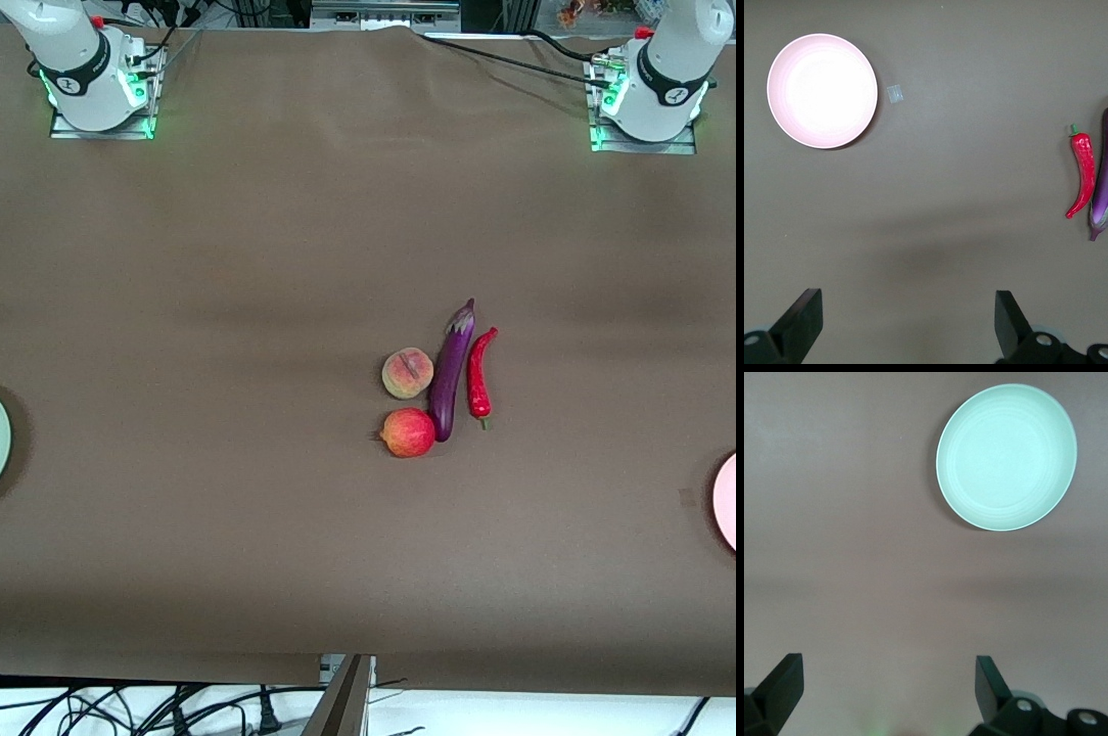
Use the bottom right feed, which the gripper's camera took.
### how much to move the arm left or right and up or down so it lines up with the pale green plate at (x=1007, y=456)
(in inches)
Move 6.8in to the right and 7.2in up.

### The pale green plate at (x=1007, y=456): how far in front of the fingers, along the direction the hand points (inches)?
13.4in from the fingertips.

